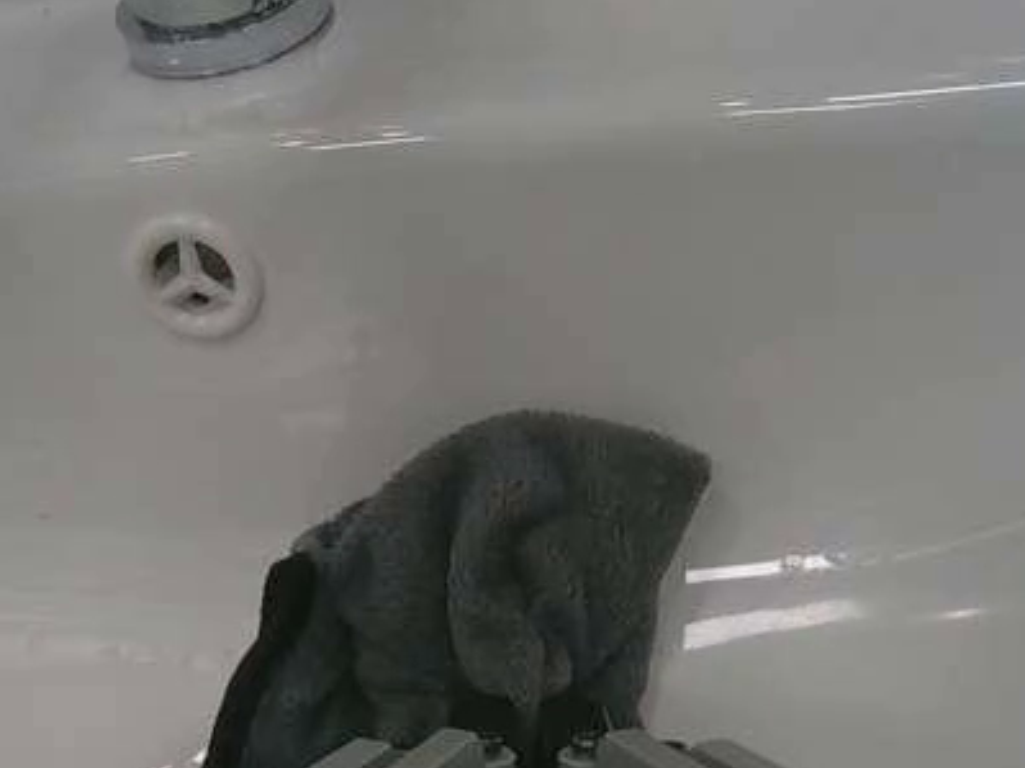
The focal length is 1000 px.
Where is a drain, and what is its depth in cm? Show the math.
Location: (204, 281)
Opposite edges: (145, 229), (243, 327)
Size in the image = sqrt((243 - 145)**2 + (327 - 229)**2) = 139 px
Real size ~ 2.7 cm
Depth = focal length * real size / size in the image = 1000 * 2.7 / 139 = 19.4 cm
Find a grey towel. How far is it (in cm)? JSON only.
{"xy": [499, 571], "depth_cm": 18.6}
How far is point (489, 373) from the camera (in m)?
0.206
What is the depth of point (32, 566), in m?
0.252
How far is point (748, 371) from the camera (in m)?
0.201
